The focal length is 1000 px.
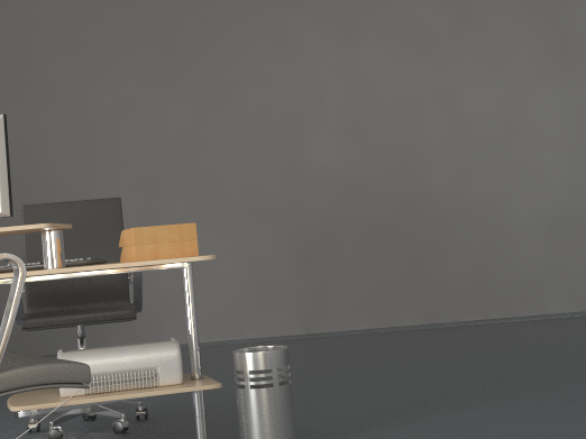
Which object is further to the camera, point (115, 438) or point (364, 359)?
point (364, 359)

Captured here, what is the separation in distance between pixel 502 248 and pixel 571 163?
0.85m

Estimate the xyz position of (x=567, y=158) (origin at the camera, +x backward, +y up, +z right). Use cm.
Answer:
(-787, 48, 212)

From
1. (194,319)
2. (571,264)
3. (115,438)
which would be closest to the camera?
(194,319)

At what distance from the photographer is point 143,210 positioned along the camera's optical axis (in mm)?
7948

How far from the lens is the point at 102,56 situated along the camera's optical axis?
7.98 m

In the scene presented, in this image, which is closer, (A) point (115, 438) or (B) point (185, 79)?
(A) point (115, 438)

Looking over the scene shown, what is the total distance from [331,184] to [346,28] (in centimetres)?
126

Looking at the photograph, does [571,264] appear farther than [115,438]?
Yes

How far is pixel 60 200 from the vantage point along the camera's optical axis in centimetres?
797

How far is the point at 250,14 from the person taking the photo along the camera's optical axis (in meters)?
7.95

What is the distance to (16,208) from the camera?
797cm

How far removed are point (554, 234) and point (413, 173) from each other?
1.16m

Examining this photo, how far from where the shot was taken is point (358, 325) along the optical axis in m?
7.88

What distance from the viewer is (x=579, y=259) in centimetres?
785

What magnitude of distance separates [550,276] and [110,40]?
12.9 feet

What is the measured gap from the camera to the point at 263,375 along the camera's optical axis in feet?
11.9

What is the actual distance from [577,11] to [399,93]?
1.53 metres

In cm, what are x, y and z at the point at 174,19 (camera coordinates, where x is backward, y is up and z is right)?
(-797, 163, -96)

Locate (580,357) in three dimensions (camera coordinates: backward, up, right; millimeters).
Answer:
(-5520, -734, 1538)

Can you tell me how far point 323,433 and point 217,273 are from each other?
13.3 ft

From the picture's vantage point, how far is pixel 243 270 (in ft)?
26.0

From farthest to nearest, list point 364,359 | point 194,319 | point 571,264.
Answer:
1. point 571,264
2. point 364,359
3. point 194,319
